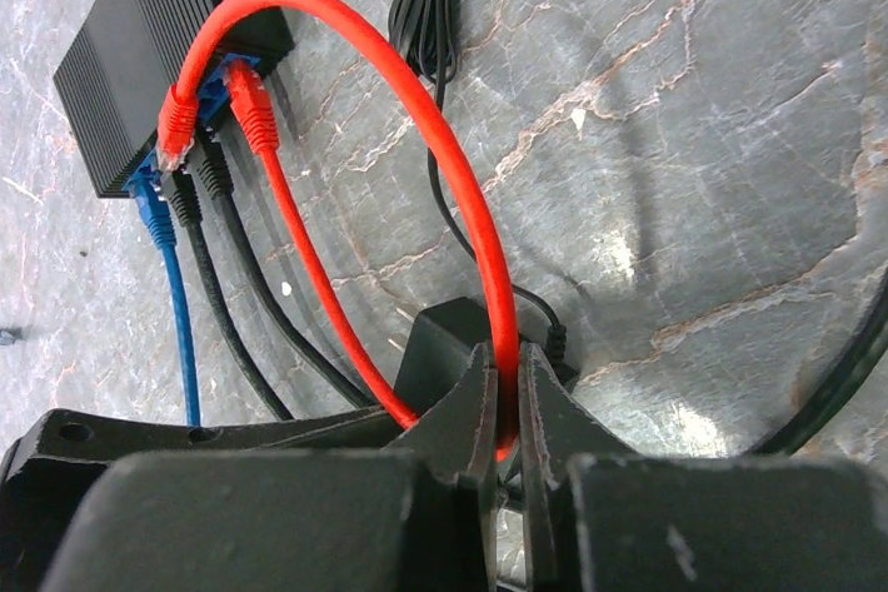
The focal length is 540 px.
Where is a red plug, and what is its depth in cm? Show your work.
Location: (252, 103)
Edges: (231, 63), (274, 150)
Size in the image = √((274 − 231)² + (150 − 63)²) = 97 px
Real size ≈ 3.7 cm
Distance = focal length × real size / size in the image = 540 × 3.7 / 97 = 20.6 cm
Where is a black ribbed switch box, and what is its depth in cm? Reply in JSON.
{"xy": [119, 69], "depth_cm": 23.1}
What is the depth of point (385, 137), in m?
0.192
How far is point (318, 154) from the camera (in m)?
0.213
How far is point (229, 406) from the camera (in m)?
0.290
